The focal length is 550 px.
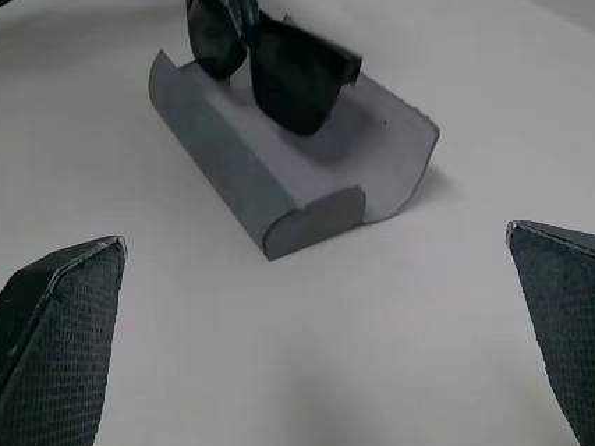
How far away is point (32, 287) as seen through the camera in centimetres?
7.0

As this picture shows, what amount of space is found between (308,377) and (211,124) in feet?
0.454

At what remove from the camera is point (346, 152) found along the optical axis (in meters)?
0.309

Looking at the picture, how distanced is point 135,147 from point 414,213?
160 millimetres

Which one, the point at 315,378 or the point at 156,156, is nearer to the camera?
the point at 315,378

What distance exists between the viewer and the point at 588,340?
0.080m

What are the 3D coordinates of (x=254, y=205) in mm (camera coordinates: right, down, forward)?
(-20, -8, 255)

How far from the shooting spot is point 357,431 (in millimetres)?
196

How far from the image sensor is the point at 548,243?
3.57 inches

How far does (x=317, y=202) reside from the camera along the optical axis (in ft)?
0.843

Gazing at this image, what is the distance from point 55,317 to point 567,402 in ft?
0.245

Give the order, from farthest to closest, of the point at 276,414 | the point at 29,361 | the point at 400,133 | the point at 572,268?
the point at 400,133 → the point at 276,414 → the point at 572,268 → the point at 29,361

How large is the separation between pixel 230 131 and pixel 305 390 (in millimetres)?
131

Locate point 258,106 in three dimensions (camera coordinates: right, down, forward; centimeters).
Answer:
(-2.3, -7.0, 33.1)

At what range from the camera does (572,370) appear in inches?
3.31

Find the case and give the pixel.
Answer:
(297, 179)

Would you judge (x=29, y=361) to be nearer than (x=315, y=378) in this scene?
Yes

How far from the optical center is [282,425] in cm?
19.5
